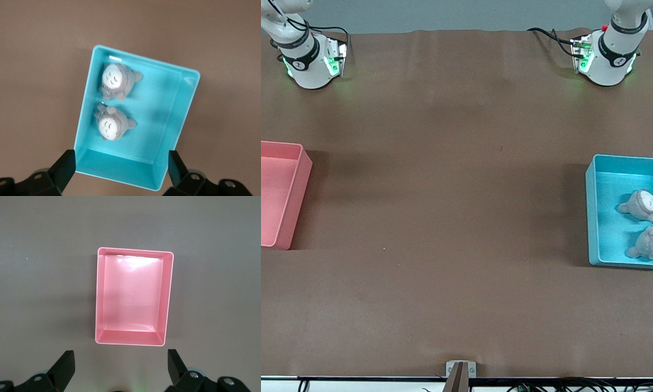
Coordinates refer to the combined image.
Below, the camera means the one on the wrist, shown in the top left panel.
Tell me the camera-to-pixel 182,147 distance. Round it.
19 inches.
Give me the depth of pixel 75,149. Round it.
15 inches.
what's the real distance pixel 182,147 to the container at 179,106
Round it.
6 inches.
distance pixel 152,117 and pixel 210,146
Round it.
8 inches.
